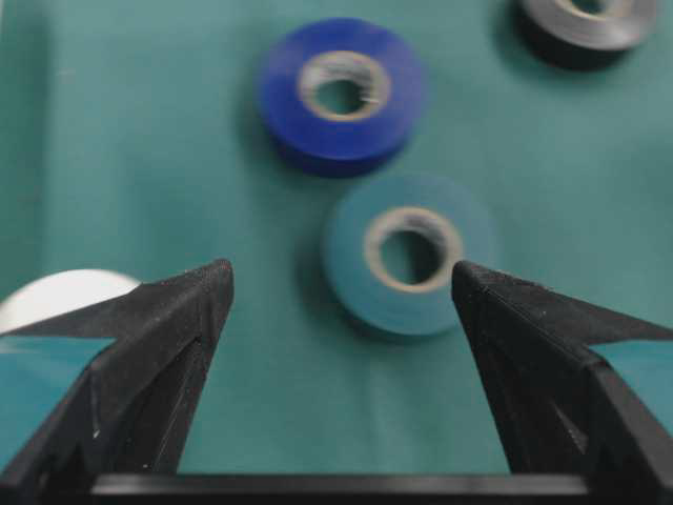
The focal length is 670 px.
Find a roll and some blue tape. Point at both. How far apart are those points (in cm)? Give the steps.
Roll: pixel (573, 34), depth ≈ 31.3 cm
Blue tape: pixel (328, 147), depth ≈ 28.6 cm
Offset across the image ≈ 12.9 cm
Depth offset = 31.3 - 28.6 = 2.7 cm
Distance = sqrt(offset across the image^2 + depth offset^2) = sqrt(12.9^2 + 2.7^2) = 13.2 cm
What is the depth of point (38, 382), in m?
0.09
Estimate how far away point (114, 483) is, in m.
0.09
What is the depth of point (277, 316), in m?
0.28
